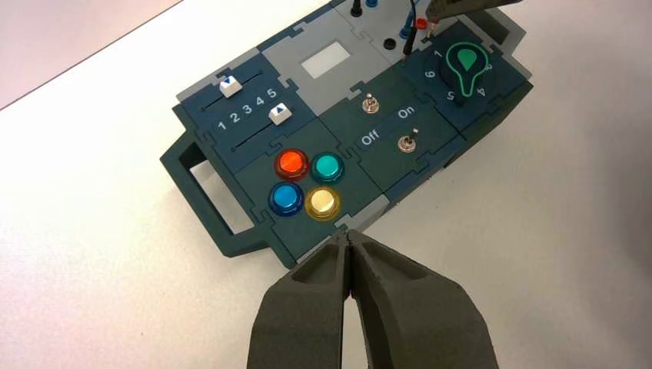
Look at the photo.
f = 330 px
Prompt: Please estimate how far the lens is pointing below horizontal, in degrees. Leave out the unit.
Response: 72

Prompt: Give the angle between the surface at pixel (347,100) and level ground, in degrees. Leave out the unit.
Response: 1

